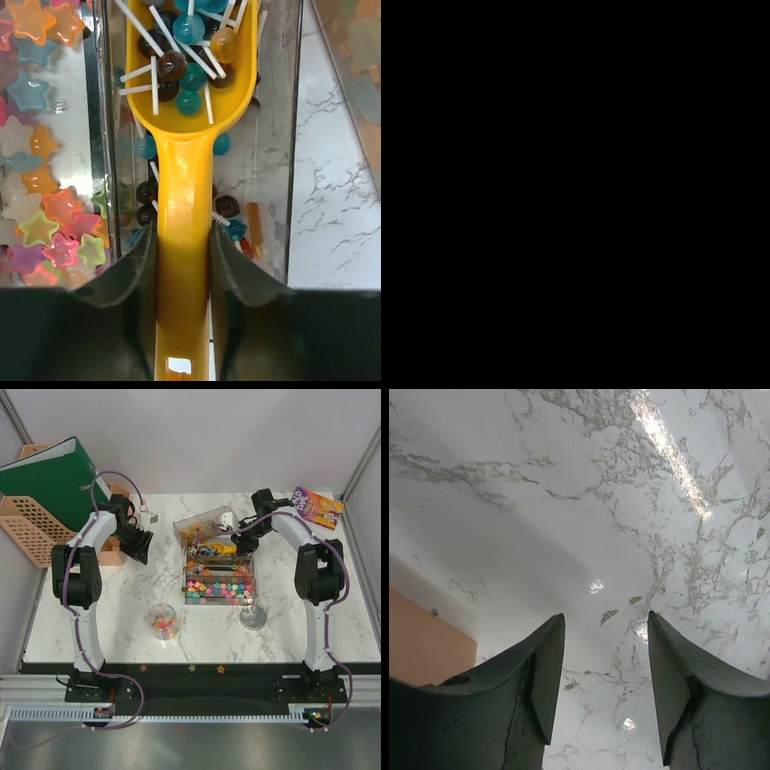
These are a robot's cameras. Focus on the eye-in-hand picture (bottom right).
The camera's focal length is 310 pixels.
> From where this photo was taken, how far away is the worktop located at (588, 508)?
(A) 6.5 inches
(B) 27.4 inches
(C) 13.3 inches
A
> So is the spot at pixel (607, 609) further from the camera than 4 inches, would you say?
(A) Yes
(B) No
A
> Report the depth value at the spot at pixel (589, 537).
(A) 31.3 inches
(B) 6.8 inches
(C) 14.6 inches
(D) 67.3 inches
B
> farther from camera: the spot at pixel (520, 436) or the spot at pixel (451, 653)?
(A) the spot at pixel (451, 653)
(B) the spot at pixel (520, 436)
A
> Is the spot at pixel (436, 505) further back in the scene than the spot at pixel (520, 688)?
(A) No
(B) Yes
B
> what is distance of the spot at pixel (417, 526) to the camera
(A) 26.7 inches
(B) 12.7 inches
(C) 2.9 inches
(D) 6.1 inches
D
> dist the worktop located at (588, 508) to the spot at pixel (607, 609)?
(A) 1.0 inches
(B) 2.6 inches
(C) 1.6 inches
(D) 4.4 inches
B
